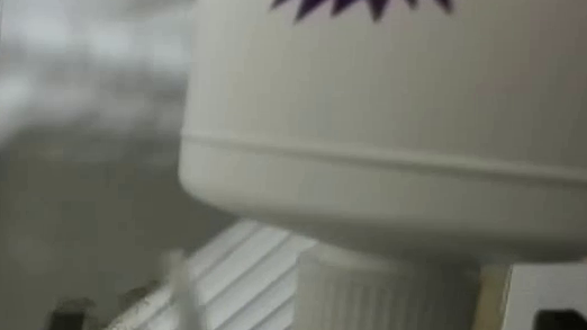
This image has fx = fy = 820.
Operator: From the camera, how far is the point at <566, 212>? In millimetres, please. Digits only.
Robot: 123
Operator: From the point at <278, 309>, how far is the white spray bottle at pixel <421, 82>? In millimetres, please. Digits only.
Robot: 375
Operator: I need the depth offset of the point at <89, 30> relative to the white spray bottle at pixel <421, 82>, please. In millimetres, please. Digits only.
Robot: 247
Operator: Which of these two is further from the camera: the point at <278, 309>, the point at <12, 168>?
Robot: point at <278, 309>
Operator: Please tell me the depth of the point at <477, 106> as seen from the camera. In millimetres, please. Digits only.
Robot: 120
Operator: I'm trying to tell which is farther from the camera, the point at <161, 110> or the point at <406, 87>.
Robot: point at <161, 110>
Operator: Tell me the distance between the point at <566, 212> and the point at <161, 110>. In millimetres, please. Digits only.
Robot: 300
